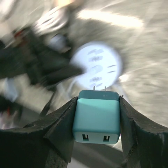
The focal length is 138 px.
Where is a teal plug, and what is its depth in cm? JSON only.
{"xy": [97, 120], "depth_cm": 11.6}
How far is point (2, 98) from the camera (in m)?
0.50
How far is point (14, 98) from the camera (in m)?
0.49
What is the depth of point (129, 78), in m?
0.31
